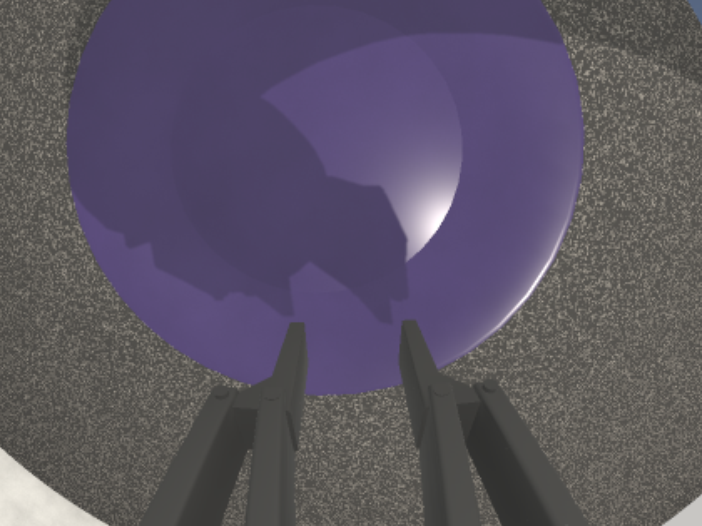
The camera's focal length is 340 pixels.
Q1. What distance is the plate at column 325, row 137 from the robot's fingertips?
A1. 0.080 meters

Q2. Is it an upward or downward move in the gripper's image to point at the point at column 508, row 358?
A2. Down

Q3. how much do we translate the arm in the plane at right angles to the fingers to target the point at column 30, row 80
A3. Left by 0.175 meters, up by 0.127 meters

